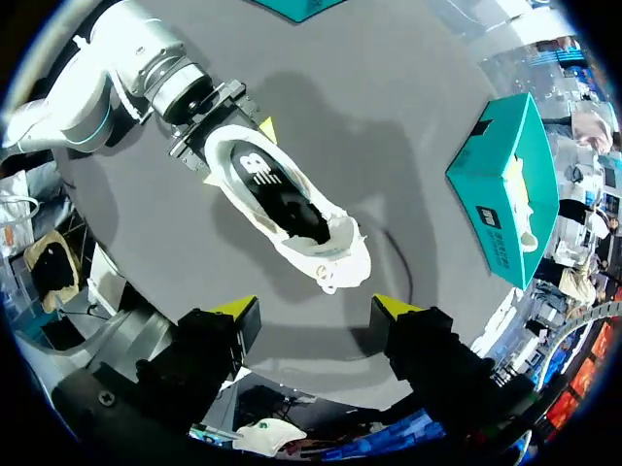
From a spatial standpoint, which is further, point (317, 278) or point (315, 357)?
point (315, 357)

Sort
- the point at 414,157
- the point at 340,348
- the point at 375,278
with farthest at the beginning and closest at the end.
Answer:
the point at 340,348
the point at 375,278
the point at 414,157

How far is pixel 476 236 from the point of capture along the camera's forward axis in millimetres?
386

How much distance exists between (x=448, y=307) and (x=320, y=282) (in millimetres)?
396

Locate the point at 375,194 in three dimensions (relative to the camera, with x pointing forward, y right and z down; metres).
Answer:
(0.328, 0.099, -0.048)

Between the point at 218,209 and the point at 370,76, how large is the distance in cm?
34.0

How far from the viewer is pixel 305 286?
34.8cm

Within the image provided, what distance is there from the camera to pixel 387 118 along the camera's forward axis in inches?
11.91

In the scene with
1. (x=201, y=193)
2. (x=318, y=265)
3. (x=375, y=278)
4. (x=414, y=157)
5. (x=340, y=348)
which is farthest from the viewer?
(x=340, y=348)

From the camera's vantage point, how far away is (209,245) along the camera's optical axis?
12.15 inches

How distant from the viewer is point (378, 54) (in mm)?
271

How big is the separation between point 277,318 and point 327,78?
1.423 feet

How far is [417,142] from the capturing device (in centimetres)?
31.8

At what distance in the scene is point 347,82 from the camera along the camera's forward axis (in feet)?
0.919

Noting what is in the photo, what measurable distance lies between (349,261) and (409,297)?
0.722ft

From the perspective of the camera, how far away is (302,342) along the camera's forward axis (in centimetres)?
37.7

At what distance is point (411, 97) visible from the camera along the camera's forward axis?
29.8cm

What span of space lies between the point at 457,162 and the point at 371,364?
0.513 metres

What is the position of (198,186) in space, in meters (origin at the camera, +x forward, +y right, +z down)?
(0.286, -0.185, -0.058)

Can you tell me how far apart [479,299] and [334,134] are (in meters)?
0.613

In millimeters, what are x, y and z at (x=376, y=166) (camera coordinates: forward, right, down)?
(319, 100, -93)

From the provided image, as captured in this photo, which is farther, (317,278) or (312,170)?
(312,170)

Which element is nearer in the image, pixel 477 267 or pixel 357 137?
pixel 357 137
